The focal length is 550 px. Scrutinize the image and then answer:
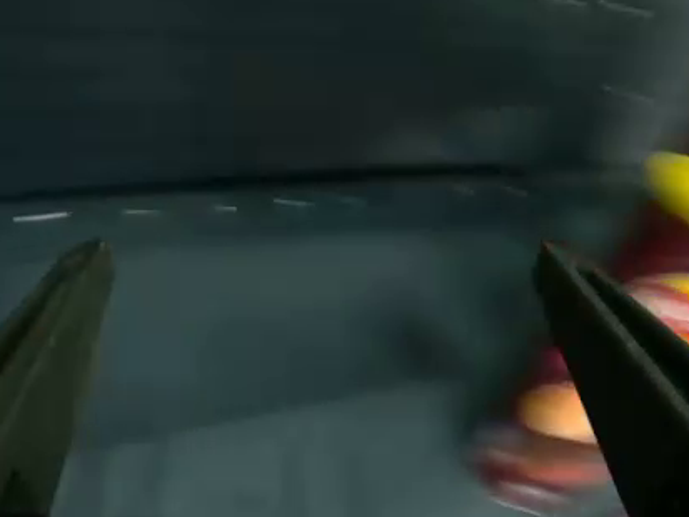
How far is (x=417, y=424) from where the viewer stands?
1.174 feet

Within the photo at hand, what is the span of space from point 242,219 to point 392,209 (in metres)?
0.15

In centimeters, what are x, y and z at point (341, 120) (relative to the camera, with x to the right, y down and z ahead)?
(-0.4, -11.5, 46.5)

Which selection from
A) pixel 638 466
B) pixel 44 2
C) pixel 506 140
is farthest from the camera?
pixel 506 140

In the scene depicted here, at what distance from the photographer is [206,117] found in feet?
1.35

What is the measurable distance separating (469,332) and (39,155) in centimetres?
35.2

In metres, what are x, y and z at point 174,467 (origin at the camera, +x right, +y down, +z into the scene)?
(-0.093, 0.114, 0.285)

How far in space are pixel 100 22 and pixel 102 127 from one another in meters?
0.07

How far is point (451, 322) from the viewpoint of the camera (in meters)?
0.45

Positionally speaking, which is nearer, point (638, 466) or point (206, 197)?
point (638, 466)

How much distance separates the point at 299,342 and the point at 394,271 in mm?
125

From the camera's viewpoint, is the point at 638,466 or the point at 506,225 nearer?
the point at 638,466

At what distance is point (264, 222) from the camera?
17.72 inches

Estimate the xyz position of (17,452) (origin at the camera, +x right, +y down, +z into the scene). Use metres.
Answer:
(-0.047, 0.028, 0.073)

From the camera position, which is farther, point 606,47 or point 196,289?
point 606,47

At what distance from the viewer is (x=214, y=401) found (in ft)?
1.06

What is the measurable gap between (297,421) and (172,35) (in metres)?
0.27

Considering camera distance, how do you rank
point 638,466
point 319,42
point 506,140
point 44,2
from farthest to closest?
1. point 506,140
2. point 319,42
3. point 44,2
4. point 638,466

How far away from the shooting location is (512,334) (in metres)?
0.46

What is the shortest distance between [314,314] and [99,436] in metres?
0.17

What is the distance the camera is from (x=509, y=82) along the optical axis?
0.52 metres

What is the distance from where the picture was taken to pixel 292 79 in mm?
423

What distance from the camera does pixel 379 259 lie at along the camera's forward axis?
0.47m
